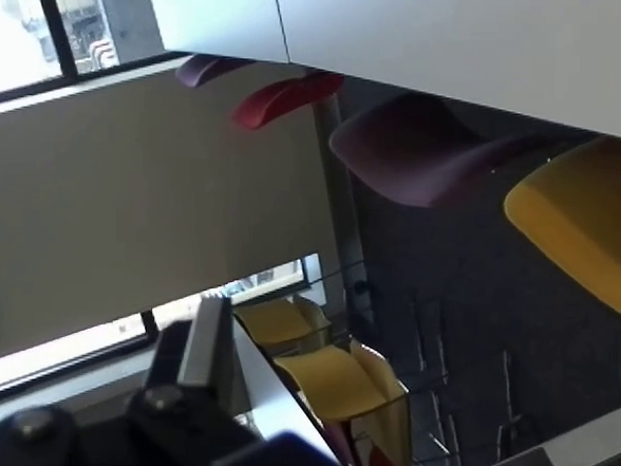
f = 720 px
Relative to the camera, pixel (396,78) sits at a depth of 1.26 meters.
The camera is separated from pixel (206,10) by 2.26 meters.
The z-distance from the camera to pixel (259,153) is 3.73 meters.
The estimated distance from pixel (158,281) to pixel (396,78) is 2.69 meters.
The distance between the camera and pixel (74,230) comes out to 3.47 meters.
The distance between the camera and pixel (266,212) comes out to 3.84 meters.
Seen from the camera, pixel (158,281) lies at a depth of 3.73 meters.
